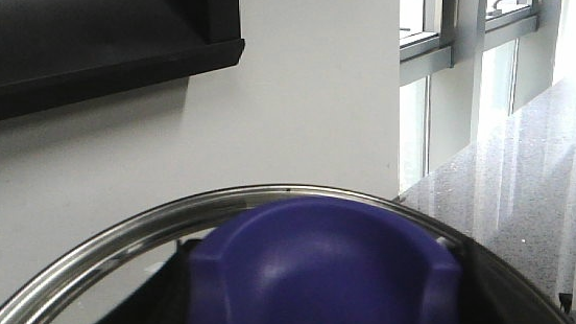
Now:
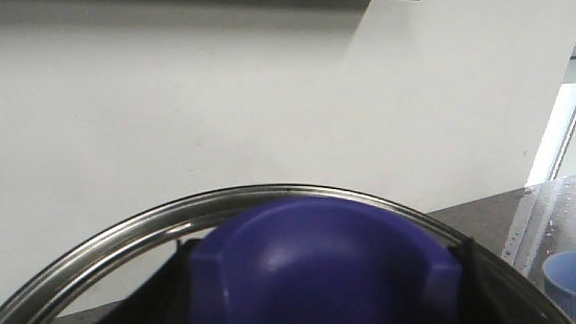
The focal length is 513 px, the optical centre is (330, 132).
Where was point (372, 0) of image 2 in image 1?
[189, 77]
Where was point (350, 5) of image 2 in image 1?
[166, 87]
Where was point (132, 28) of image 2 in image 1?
out of view
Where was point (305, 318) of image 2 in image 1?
moved
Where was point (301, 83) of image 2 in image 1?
[139, 178]
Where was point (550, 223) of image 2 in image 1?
hidden
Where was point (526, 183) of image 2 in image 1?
[399, 191]
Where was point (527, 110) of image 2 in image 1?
[378, 126]
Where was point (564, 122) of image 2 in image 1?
[420, 116]
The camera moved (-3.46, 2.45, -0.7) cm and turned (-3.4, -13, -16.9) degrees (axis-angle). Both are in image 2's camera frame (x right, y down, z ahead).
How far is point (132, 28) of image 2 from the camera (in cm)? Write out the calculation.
In image 1: out of view, so can't triangulate
Estimated depth ≈ 38.3 cm
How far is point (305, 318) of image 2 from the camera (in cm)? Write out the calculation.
In image 1: it moved, so can't triangulate
Estimated depth ≈ 10.2 cm
